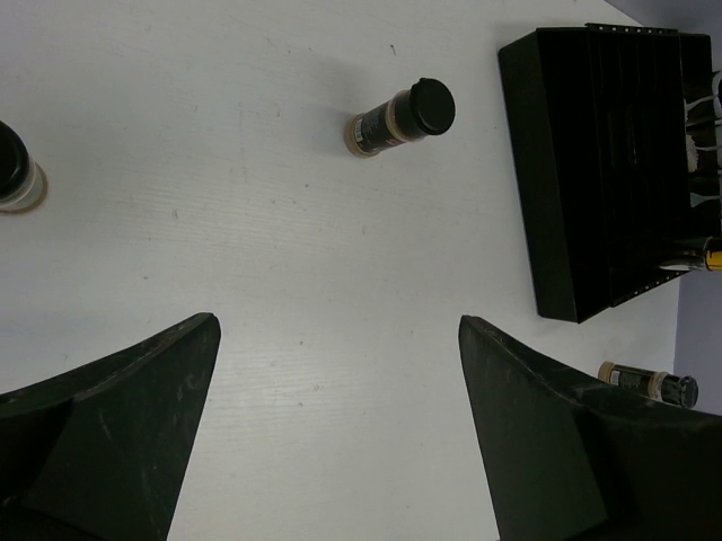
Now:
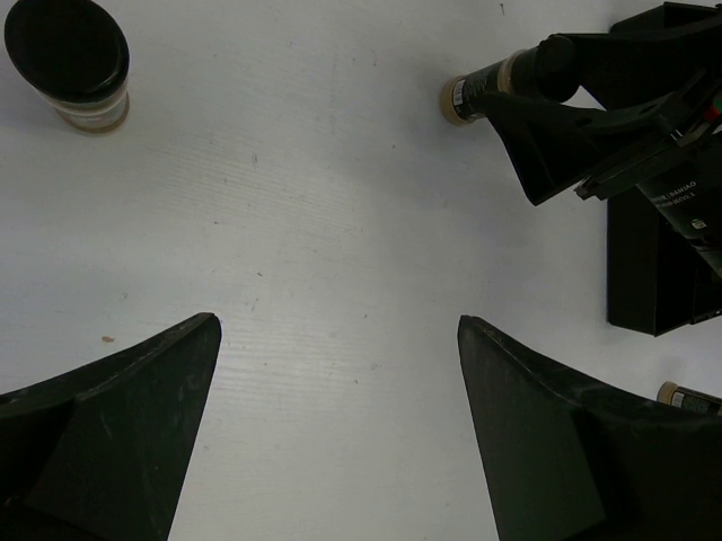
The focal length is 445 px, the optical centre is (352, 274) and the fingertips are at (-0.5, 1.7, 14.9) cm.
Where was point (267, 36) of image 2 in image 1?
[173, 104]
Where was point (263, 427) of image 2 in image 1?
[216, 459]
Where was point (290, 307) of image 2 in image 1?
[227, 344]
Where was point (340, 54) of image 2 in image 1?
[244, 110]
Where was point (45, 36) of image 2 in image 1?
out of view
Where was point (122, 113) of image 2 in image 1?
[41, 192]
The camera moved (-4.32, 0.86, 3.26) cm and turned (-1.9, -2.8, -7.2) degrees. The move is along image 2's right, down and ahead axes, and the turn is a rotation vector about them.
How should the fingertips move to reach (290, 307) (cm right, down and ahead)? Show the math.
In image 1: (227, 344)
Lens distortion: small
Corrected for the turn = (227, 344) rotated by (1.9, 2.8, 7.2) degrees = (244, 314)
Shift in x = 244 - 290 = -46 px
Pixels from centre = 244 - 352 = -108 px
Depth = (focal length * move right - pixels from centre * move ahead) / shift = (445 * (-4.32) - (-108) * 3.26) / (-46) = (-1922.4 - (-352.08)) / (-46) = -1570.32 / (-46) = 34.1 cm
Right of the camera = (x - centre x) * depth / focal length = (290 - 352) * 34.1 / 445 = -4.8 cm
Down from the camera = (y - centre y) * depth / focal length = (307 - 274) * 34.1 / 445 = 2.5 cm
From the fingertips = (right, down, depth) - fingertips = (-4.8, 2.5, 34.1) - (-0.5, 1.7, 14.9) = (-4.3, 0.8, 19.2) cm
Between the fingers? no
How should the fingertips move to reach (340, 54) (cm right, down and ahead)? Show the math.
In image 1: (244, 110)
Lens distortion: small
Corrected for the turn = (244, 110) rotated by (1.9, 2.8, 7.2) degrees = (288, 84)
Shift in x = 288 - 340 = -52 px
Pixels from centre = 288 - 352 = -64 px
Depth = (focal length * move right - pixels from centre * move ahead) / shift = (445 * (-4.32) - (-64) * 3.26) / (-52) = (-1922.4 - (-208.64)) / (-52) = -1713.76 / (-52) = 33.0 cm
Right of the camera ≈ -0.9 cm
Down from the camera ≈ -16.6 cm
From the fingertips = (right, down, depth) - fingertips = (-0.9, -16.6, 33.0) - (-0.5, 1.7, 14.9) = (-0.4, -18.3, 18.1) cm
Between the fingers? no
